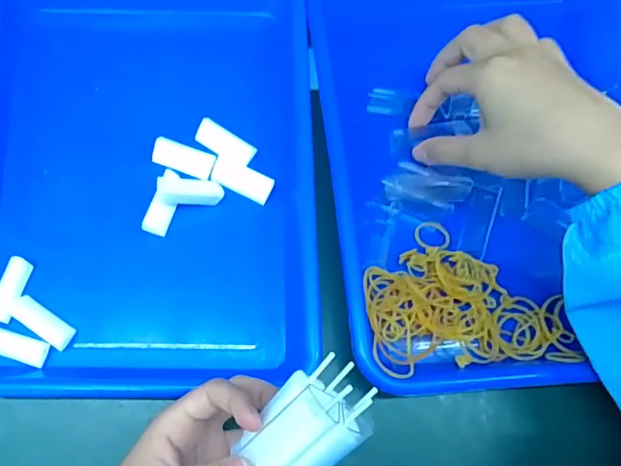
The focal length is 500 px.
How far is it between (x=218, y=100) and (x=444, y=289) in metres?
0.224

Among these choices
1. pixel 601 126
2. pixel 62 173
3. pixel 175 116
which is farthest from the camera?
pixel 175 116

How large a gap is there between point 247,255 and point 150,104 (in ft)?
0.487

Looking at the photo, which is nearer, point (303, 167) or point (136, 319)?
point (136, 319)

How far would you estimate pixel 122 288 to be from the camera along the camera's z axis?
0.342m

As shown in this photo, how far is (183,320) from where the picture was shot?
34.2 cm

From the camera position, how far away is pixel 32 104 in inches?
14.21

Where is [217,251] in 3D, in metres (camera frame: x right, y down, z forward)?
(-0.071, 0.014, 0.368)

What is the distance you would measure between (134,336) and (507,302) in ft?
0.869

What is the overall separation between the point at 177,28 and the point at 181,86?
0.050m

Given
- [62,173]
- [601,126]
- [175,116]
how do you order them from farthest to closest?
1. [175,116]
2. [62,173]
3. [601,126]

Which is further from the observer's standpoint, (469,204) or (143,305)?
(469,204)

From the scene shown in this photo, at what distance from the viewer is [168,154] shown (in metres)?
0.367

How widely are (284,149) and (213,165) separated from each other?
0.177ft

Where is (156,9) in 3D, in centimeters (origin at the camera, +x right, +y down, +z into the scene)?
(-12.9, -18.2, 41.6)

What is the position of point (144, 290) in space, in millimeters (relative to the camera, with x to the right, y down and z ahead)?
(-122, 42, 345)

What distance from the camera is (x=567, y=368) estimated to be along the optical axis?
364mm

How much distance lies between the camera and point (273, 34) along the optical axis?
417mm

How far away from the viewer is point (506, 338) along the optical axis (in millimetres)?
379

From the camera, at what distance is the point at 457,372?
1.156 ft

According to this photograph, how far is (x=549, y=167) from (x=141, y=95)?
28.9 cm

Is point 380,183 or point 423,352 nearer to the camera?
point 423,352

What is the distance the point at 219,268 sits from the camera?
36.4cm
